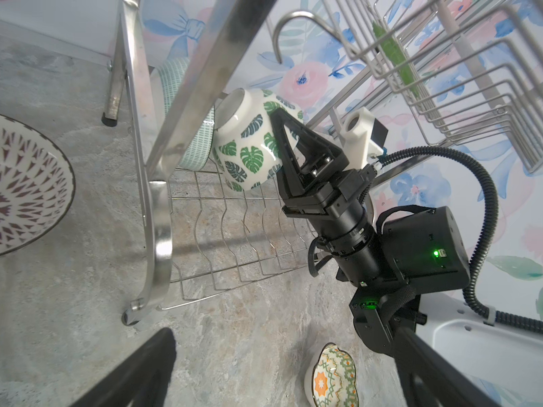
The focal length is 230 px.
Estimate depth: the leaf-print bowl at (249, 151).
1: 10.8 cm
2: 100.1 cm
3: 47.6 cm
4: 22.7 cm
4
Is the spot at pixel (214, 207) less than 20 cm away from where the picture was taken?
1: Yes
2: No
2
How far away from the viewer does the spot at pixel (23, 143) sit?
1: 21.3 cm
2: 13.6 cm
1
